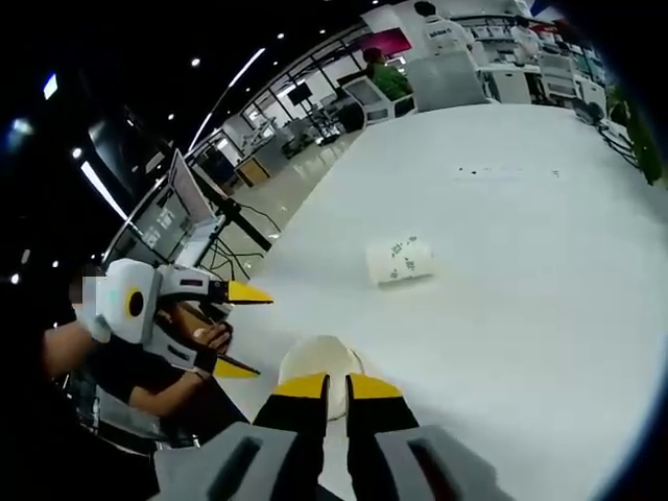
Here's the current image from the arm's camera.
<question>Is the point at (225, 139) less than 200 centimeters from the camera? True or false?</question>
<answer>False.</answer>
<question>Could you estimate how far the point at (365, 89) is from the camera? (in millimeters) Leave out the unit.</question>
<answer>1418</answer>
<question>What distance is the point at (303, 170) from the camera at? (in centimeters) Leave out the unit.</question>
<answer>356.8</answer>
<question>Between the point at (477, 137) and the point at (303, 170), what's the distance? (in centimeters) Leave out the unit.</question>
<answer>353.8</answer>
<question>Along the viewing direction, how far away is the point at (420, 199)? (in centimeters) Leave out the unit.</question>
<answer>41.0</answer>
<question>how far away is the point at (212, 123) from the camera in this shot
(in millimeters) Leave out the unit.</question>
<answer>4346</answer>
